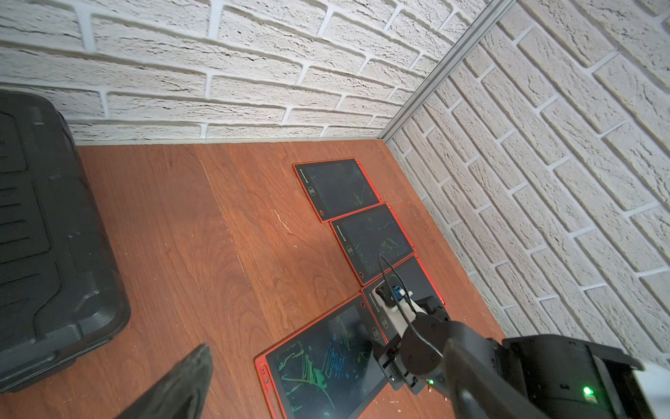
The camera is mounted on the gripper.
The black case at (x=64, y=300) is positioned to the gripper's left.
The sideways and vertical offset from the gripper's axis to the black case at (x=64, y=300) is 232 mm left and 65 mm down.
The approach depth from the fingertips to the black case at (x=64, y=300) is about 88 mm.
